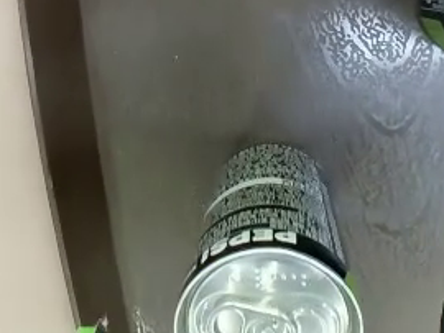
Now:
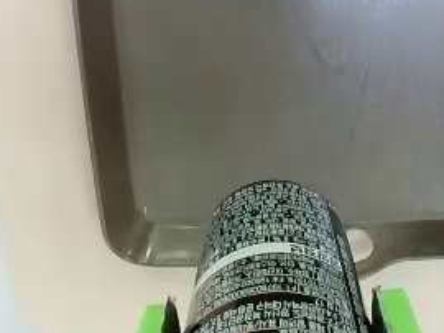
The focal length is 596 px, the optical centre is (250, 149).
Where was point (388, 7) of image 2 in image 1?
out of view
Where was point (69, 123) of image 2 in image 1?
out of view
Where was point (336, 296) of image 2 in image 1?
moved
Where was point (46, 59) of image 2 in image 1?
[41, 317]
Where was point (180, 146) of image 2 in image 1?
out of view
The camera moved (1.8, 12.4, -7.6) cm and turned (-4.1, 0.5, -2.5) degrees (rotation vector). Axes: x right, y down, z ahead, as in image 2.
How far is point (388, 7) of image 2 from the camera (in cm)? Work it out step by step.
In image 1: out of view, so can't triangulate
Depth by eye ≈ 36.0 cm
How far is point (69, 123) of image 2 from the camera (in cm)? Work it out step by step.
In image 1: out of view, so can't triangulate
Depth by eye ≈ 39.7 cm
